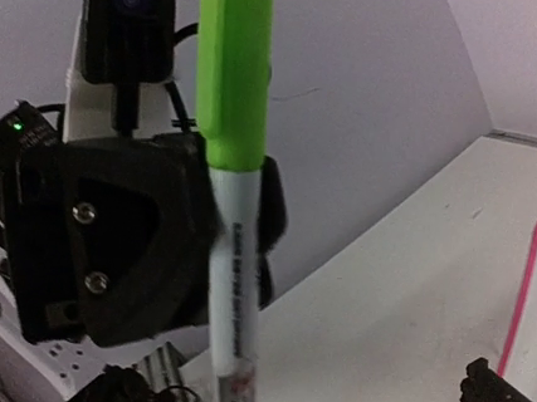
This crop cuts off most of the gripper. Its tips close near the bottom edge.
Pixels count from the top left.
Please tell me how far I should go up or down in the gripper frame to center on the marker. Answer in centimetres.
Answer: 8.4 centimeters up
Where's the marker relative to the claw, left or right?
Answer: Left
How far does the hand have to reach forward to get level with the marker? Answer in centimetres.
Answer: 1.2 centimeters
